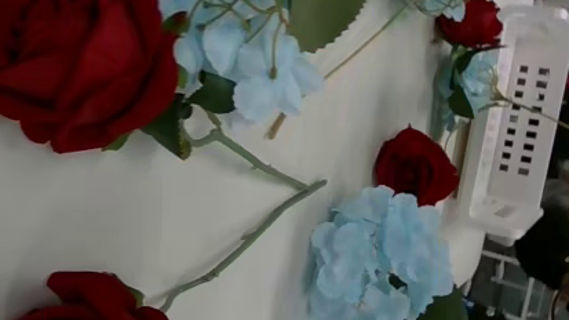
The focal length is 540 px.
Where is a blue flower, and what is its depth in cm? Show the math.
Pixel: (374, 264)
Endpoints: (316, 271), (450, 277)
Span in pixels = √((450 - 316)² + (277 - 271)²) = 134 px
Physical span ≈ 11.9 cm
Distance from the camera = focal length × physical span / span in pixels = 540 × 11.9 / 134 = 48.0 cm
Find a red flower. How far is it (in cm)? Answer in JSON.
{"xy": [408, 162], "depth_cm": 58.6}
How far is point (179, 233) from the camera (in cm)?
35.2
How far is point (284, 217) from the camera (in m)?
0.461
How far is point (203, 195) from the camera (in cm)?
36.5
